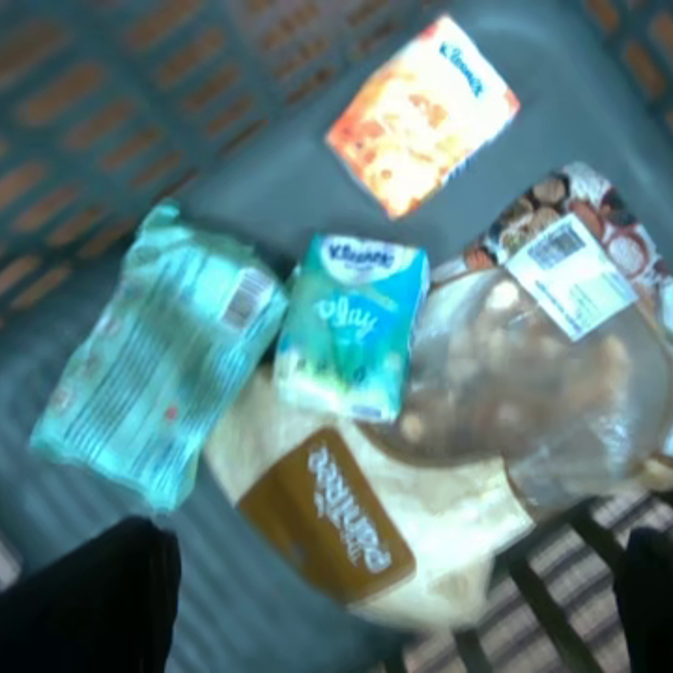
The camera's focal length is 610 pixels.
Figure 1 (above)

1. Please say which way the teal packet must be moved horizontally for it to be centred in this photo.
right
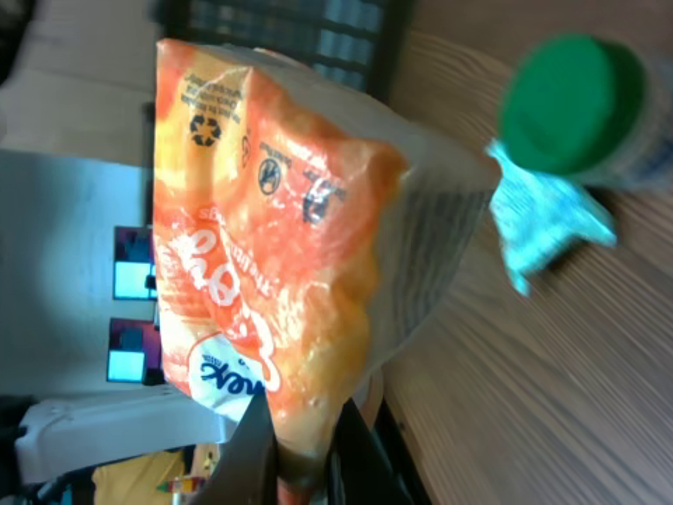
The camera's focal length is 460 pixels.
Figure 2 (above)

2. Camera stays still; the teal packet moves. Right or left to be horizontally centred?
left
